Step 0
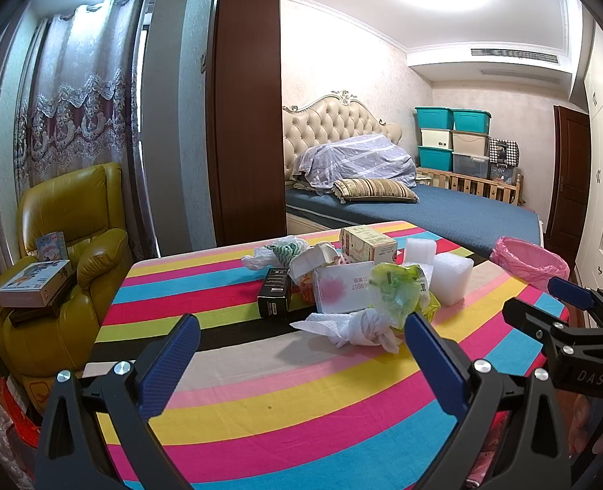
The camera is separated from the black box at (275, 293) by 34.1cm.
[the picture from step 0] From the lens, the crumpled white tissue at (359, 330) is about 26.7cm away.
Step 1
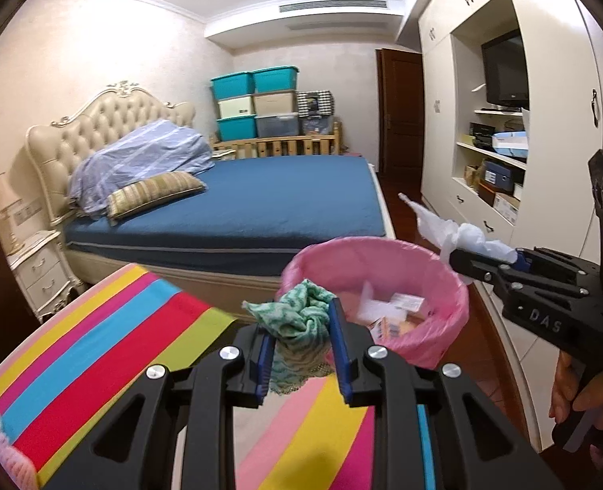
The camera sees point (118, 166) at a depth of 122.4cm.
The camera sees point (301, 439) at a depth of 15.4cm.
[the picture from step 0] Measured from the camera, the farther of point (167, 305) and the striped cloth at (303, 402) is point (167, 305).
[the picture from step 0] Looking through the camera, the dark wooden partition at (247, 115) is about 75.2cm away.
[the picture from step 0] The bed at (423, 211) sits 139.7cm from the camera.
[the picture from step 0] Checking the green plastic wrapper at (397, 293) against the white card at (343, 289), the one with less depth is the green plastic wrapper.
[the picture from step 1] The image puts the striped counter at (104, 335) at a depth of 23.9cm.
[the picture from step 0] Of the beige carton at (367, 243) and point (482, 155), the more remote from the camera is point (482, 155).
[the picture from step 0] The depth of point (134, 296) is 39.6cm.
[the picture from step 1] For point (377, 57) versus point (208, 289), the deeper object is point (377, 57).
